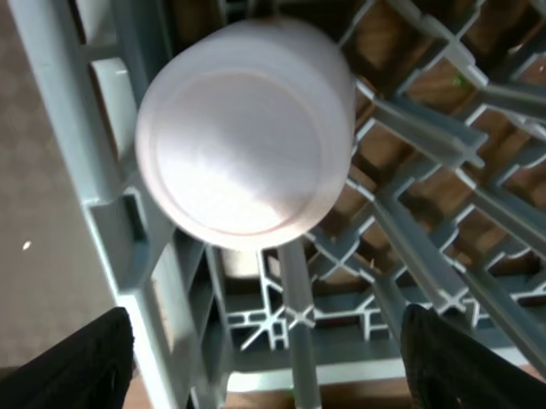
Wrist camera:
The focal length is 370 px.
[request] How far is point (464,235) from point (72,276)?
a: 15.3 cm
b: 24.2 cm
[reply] b
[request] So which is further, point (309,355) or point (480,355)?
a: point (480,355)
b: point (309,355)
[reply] b
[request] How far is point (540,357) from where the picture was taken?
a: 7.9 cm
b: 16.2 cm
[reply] b
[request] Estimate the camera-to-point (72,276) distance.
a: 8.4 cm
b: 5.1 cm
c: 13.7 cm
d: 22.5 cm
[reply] d
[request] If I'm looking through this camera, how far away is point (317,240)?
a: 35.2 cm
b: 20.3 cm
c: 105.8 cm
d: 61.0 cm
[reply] b
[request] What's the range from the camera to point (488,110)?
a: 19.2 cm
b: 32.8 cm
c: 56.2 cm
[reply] a
